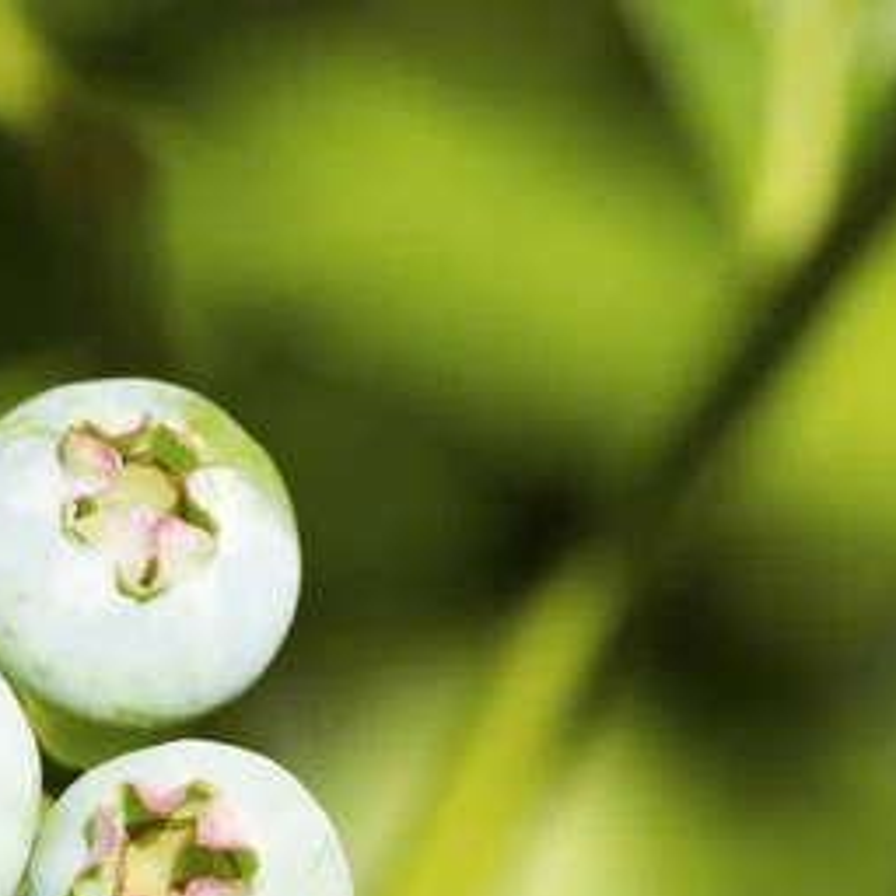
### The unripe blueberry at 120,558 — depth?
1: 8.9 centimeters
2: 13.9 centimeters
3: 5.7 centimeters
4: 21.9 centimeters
2

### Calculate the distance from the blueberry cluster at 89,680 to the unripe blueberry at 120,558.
0.4 centimeters

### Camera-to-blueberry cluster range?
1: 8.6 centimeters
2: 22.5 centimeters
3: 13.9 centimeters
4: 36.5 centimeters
3

